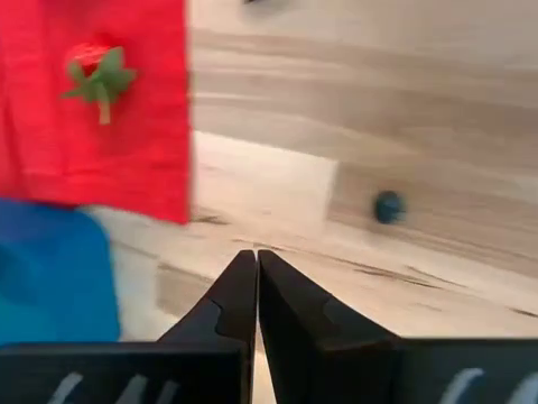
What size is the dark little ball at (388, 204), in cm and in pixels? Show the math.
True span ≈ 1.6 cm
Edges: (388, 190), (388, 223)
Span in pixels = 223 - 190 = 33 px
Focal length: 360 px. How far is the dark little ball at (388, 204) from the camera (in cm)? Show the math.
Distance = focal length · true span / span in pixels = 360 · 1.6 / 33 = 17.5 cm
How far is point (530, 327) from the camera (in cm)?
16.5
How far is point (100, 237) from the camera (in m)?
0.252
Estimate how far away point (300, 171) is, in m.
0.191
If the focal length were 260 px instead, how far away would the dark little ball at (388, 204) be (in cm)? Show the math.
Distance = focal length · true span / span in pixels = 260 · 1.6 / 33 = 12.6 cm
